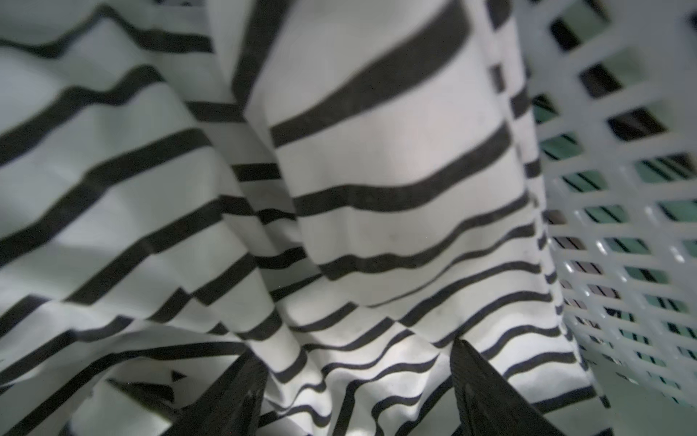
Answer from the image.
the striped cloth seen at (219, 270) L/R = left
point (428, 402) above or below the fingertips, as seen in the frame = below
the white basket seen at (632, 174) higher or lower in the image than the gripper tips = higher
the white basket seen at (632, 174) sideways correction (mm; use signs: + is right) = 62
